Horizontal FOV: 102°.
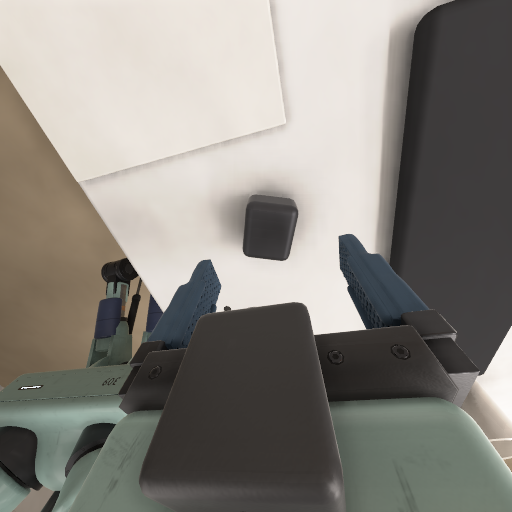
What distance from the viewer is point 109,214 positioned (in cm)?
23.6

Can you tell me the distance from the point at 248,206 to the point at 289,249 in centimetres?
5.9

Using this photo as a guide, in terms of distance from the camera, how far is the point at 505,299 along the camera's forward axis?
23.8 centimetres

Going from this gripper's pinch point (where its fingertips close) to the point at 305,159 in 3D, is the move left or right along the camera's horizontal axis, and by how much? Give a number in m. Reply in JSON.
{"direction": "right", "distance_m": 0.033}

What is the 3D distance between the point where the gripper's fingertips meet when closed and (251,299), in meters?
0.147

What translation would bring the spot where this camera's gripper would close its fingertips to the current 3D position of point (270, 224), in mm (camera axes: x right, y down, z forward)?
(-1, -35, 33)

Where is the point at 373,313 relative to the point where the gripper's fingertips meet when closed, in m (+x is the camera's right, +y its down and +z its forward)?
(0.042, 0.022, -0.059)

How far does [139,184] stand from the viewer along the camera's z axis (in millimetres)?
216

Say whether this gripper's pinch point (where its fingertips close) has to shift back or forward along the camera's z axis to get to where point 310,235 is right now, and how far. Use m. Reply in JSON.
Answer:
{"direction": "forward", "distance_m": 0.077}

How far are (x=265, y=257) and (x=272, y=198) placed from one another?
59mm

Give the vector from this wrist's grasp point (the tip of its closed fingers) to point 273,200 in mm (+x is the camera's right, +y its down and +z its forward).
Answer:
(2, -58, 37)

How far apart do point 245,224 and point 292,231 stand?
0.045 metres

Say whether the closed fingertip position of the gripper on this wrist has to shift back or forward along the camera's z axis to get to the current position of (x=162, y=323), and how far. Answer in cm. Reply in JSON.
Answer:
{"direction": "back", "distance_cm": 5.1}

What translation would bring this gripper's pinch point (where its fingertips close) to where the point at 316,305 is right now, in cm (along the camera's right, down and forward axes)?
(7.2, 6.5, 13.3)

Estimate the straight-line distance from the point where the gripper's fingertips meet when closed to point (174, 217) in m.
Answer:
0.140

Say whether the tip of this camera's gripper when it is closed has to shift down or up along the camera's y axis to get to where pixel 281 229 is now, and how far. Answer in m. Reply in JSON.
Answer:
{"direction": "up", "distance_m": 0.030}

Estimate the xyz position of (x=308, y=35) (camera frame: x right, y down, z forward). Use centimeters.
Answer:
(3.9, -16.3, 15.1)

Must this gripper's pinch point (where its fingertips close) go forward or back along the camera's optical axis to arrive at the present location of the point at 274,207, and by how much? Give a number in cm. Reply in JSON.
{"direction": "forward", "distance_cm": 2.7}

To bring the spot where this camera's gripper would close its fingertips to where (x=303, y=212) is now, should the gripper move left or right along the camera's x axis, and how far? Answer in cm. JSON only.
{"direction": "right", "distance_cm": 3.7}

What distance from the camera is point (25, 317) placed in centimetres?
155.8
